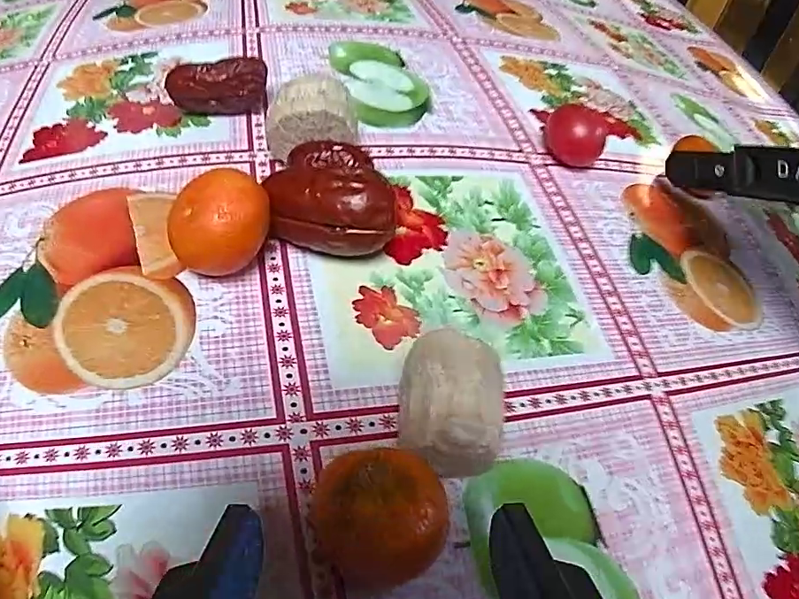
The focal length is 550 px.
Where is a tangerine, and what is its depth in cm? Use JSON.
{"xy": [380, 517], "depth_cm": 11.3}
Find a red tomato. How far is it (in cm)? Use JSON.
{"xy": [576, 134], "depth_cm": 22.0}
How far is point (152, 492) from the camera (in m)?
0.132
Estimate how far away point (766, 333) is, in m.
0.204
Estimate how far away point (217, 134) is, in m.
0.210
